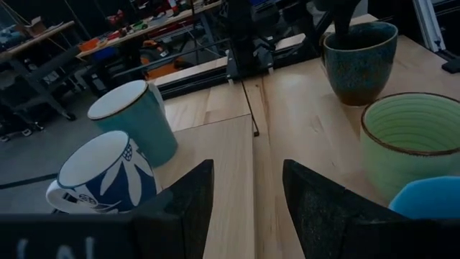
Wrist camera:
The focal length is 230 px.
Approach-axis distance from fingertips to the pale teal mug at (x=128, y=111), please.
~0.203m
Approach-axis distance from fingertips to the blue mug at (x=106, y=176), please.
~0.108m
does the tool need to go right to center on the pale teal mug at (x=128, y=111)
no
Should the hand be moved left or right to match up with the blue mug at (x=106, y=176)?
left
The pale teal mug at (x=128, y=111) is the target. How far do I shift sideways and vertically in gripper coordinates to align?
0.149m left and 0.024m down
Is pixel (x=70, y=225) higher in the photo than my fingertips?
no
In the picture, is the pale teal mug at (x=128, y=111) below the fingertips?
no
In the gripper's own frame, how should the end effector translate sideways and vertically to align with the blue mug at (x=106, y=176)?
0.138m left and 0.068m down
